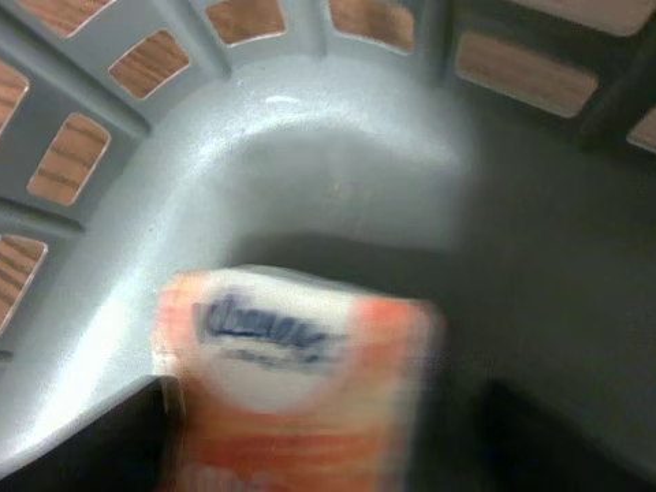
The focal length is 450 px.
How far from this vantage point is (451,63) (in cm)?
9.2

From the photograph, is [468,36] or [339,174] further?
[339,174]

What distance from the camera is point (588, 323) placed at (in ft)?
0.316

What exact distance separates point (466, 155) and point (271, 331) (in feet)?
0.201

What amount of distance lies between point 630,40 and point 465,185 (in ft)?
0.144

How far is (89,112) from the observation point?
0.094 meters

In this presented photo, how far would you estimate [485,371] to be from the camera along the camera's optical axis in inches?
3.88

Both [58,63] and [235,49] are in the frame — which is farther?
[235,49]

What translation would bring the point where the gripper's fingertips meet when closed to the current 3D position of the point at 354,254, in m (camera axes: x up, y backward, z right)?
(0.032, -0.013, 0.008)

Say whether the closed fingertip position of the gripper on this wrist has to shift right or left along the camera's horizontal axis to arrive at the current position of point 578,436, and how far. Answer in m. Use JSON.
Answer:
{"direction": "right", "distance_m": 0.041}

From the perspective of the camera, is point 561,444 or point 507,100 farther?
point 507,100

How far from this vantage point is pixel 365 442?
74 mm

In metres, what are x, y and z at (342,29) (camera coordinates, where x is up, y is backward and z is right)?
(0.047, -0.097, 0.003)

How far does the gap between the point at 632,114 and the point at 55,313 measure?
0.433 ft

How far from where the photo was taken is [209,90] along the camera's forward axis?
0.111m

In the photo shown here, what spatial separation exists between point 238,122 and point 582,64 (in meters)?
0.077

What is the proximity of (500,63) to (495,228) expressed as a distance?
3.6cm

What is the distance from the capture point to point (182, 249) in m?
0.115

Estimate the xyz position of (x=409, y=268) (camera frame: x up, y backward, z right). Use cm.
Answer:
(-0.5, -10.5, 1.9)

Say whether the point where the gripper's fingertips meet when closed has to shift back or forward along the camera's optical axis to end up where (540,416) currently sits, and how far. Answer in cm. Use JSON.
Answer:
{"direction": "back", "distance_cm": 2.1}

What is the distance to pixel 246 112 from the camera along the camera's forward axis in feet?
0.375

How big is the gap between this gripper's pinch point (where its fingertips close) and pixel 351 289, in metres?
0.027

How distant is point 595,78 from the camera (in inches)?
3.03

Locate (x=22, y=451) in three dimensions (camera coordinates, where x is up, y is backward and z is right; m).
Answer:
(-0.053, -0.112, -0.079)

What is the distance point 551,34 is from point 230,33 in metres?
0.066
